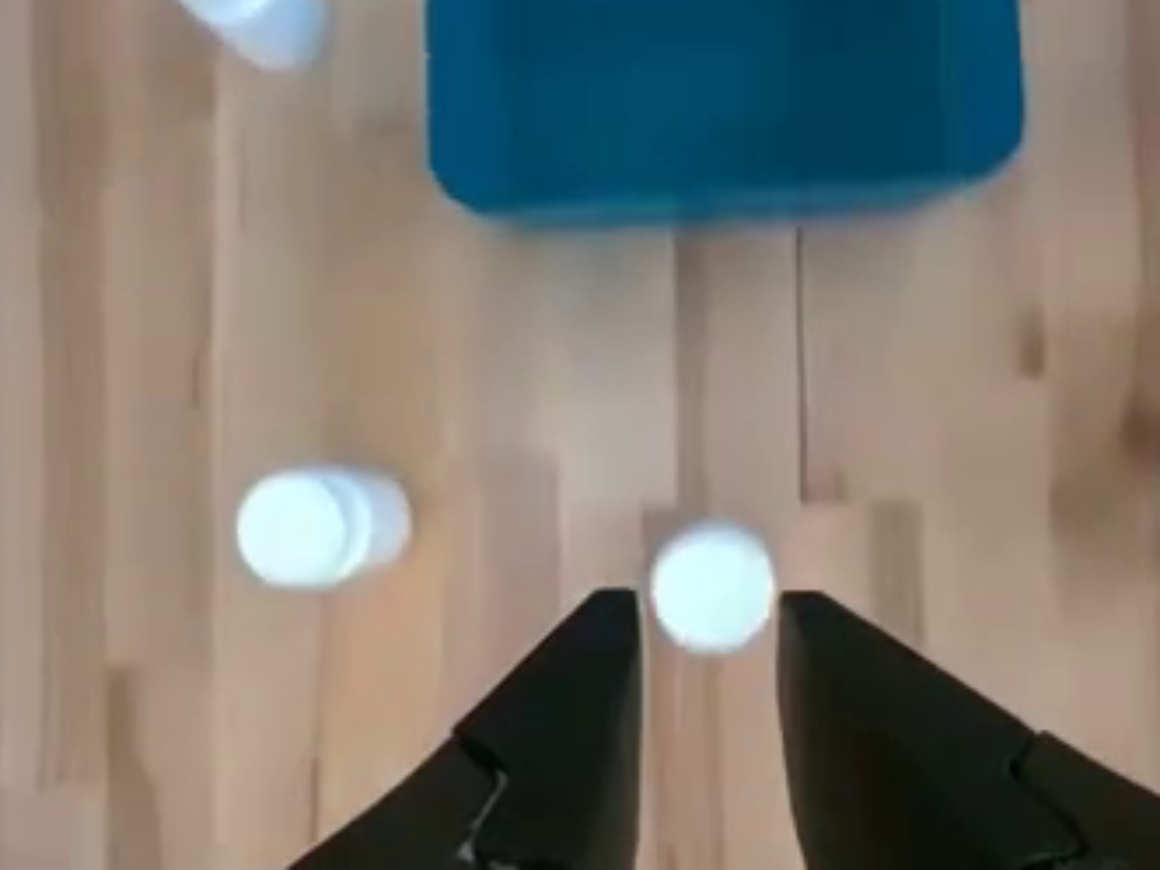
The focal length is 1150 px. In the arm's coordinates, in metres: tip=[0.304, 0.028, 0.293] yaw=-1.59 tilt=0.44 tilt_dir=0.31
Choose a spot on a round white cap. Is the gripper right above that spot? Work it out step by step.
Round white cap: at (711, 571)
Where the gripper would land: (782, 558)
Error right in the picture ≈ -0.020 m
Error up in the picture ≈ -0.001 m
Picture right, in the arm's axes = (cos(yaw), sin(yaw)) = (cos(-1.59), sin(-1.59)) = (-0.019, -1.000)
Picture up, in the arm's axes = (-sin(yaw), cos(yaw)) = (1.000, -0.019)
Move = error right × picture right + error up × picture up = -0.020 × (-0.019, -1.000) + (-0.001) × (1.000, -0.019) = (-0.001, 0.020) m
Goal = tip + move = (0.304, 0.028) + (-0.001, 0.020) = (0.303, 0.048) m
Distance to move = √((-0.001)² + 0.020²) = 0.02002 m
Lined up (within 0.02 m)? 0.02002 ≥ 0.02, so no
